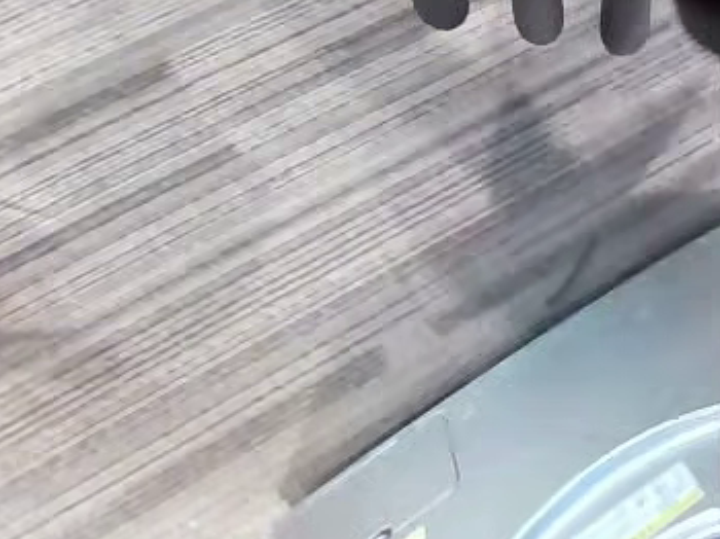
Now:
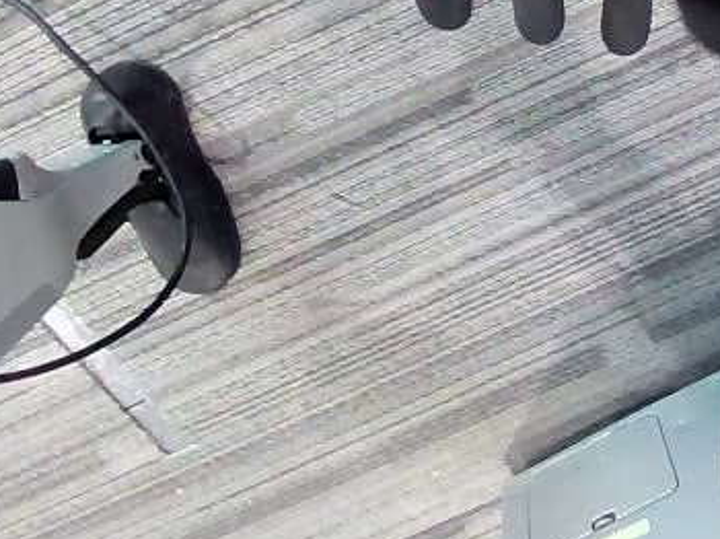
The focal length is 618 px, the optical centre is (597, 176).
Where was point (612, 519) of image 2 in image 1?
[387, 535]
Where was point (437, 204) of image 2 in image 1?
[147, 204]
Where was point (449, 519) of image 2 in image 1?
out of view
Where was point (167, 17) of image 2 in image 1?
out of view
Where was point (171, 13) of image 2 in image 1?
out of view
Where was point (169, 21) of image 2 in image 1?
out of view
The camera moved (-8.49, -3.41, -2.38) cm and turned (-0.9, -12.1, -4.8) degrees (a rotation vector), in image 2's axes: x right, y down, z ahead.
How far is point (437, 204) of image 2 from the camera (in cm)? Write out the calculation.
Match in image 1: (147, 204)
Lens distortion: small
Without the rotation = (147, 204) rotated by (0.9, 12.1, 4.8) degrees = (322, 163)
Parallax in x = 322 - 437 = -115 px
Pixels from centre = 322 - 597 = -275 px
Depth = (focal length · move right - pixels from centre · move ahead) / parallax = (618 · (-8.49) - (-275) · (-2.38)) / (-115) = (-5246.82 - 654.5) / (-115) = -5901.32 / (-115) = 51.3 cm
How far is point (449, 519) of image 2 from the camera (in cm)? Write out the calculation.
Match in image 1: out of view, so can't triangulate
Depth by eye ≈ 62.1 cm
